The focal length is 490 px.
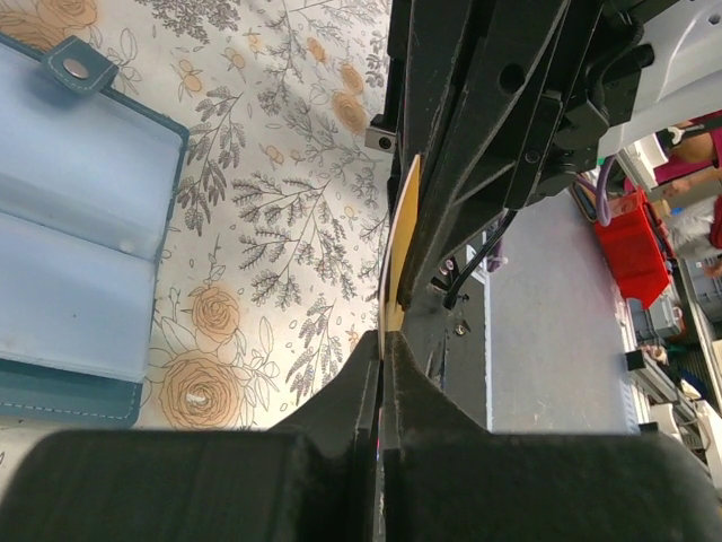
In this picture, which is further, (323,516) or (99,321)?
(99,321)

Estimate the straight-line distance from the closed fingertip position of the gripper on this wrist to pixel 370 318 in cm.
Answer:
18.1

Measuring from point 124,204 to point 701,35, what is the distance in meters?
0.313

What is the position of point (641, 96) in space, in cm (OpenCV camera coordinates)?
(17.5, -10.9, 29.2)

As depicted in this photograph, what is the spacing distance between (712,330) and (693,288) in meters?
0.338

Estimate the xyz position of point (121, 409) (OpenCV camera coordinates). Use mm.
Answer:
(-92, 53, 190)

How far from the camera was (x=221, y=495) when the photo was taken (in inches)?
1.21

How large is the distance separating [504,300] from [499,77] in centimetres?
35.0

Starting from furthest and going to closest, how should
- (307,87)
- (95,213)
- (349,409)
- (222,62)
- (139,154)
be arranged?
1. (307,87)
2. (222,62)
3. (139,154)
4. (95,213)
5. (349,409)

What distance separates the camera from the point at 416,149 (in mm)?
156

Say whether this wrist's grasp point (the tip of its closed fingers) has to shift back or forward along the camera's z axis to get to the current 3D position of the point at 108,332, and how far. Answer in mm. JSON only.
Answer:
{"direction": "forward", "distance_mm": 41}

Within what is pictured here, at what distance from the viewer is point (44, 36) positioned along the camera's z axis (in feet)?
0.773

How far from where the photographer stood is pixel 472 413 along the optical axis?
0.366 m

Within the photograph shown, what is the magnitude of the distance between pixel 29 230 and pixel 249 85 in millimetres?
179

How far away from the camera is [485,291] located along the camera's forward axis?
45.0 centimetres

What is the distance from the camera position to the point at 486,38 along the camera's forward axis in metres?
0.153

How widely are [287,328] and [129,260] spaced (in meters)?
0.093

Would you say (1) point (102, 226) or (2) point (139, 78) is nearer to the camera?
(1) point (102, 226)

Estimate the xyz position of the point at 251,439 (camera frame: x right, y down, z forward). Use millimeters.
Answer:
(-7, 11, 33)

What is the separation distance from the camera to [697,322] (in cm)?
330.7

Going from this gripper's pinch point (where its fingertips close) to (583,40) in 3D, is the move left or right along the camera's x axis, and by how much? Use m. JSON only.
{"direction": "right", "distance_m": 0.075}

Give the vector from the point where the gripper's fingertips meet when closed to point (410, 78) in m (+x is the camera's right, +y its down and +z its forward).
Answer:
(0.009, -0.084, 0.011)

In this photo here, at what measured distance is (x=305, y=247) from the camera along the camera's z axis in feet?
1.013

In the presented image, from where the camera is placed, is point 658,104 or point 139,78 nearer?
point 139,78

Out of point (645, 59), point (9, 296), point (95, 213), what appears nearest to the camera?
point (9, 296)

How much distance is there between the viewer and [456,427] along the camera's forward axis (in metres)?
0.075

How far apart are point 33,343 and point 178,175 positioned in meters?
0.113
